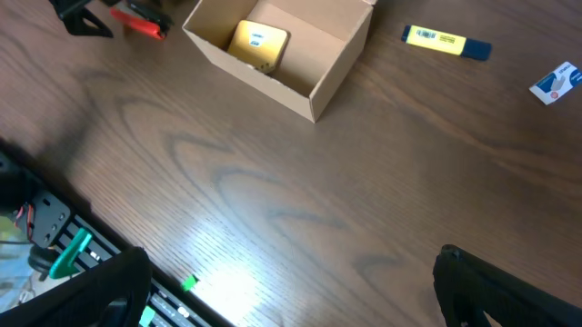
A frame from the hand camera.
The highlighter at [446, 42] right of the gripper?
yes

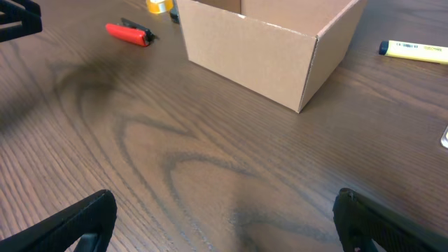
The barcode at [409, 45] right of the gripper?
yes

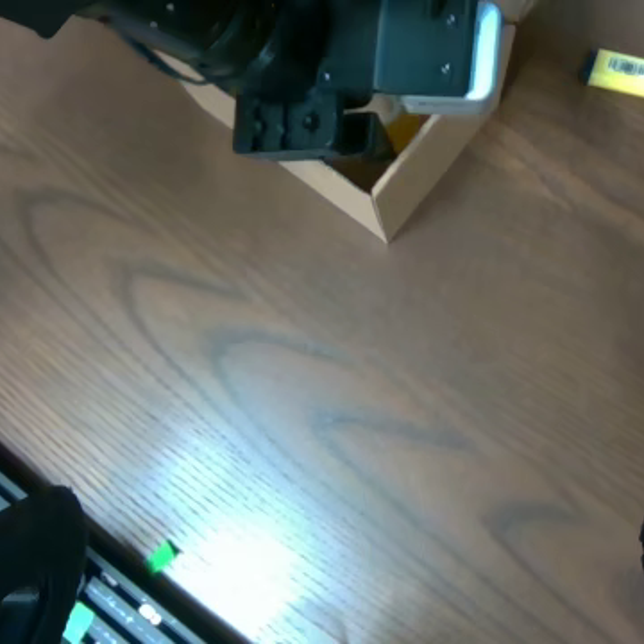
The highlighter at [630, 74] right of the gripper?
yes

